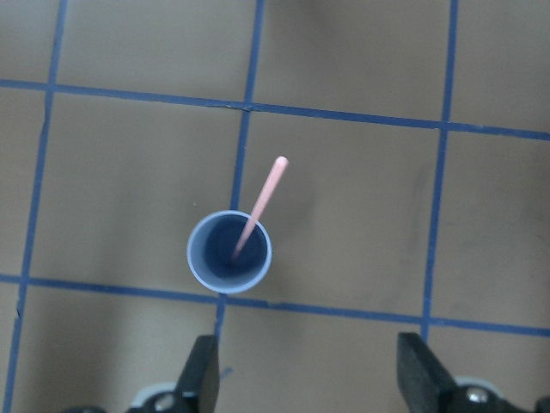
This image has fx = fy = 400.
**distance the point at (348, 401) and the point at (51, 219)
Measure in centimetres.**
roughly 41.4 centimeters

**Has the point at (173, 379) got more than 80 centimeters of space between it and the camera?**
no

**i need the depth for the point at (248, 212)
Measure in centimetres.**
roughly 47.9 centimeters

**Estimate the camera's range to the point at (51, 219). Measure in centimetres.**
roughly 48.0 centimeters

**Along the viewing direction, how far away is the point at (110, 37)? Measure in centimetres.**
roughly 48.8 centimeters

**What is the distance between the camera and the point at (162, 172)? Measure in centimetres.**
roughly 48.2 centimeters

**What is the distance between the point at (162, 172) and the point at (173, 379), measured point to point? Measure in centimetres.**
roughly 24.6 centimeters

